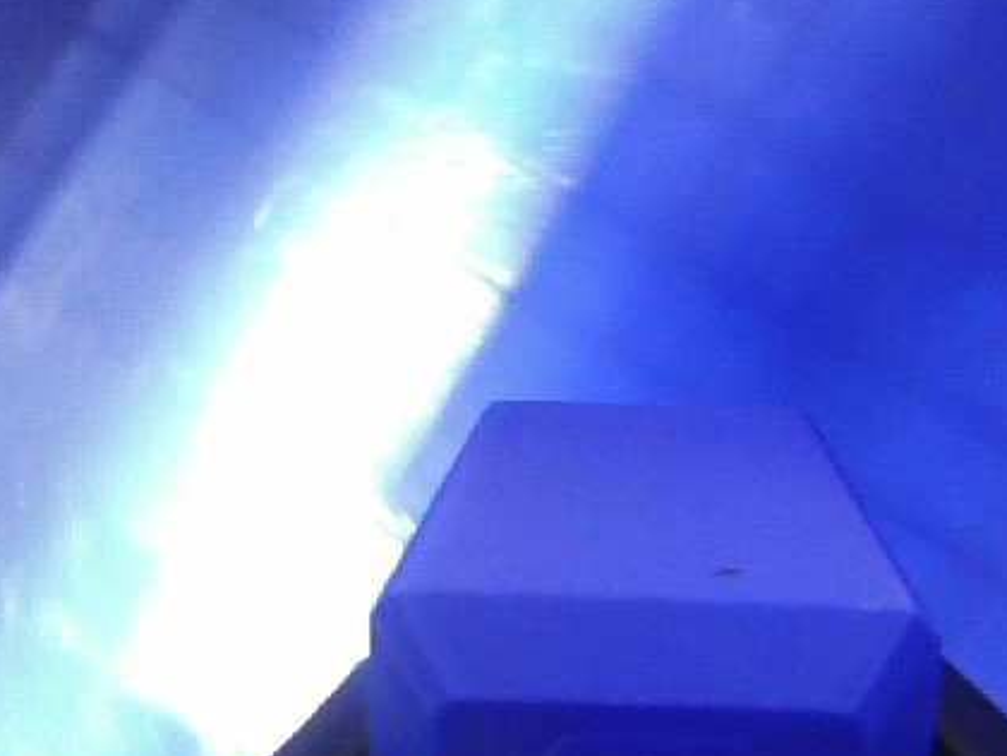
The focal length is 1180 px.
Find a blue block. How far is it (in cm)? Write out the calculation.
Location: (646, 625)
Opposite edges: (370, 730), (931, 730)
Size in the image = 931 − 370 = 561 px
Real size ≈ 4.4 cm
Depth = focal length × real size / size in the image = 1180 × 4.4 / 561 = 9.3 cm
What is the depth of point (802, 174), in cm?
27.3
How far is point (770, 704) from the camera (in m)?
0.083
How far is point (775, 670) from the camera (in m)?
0.086
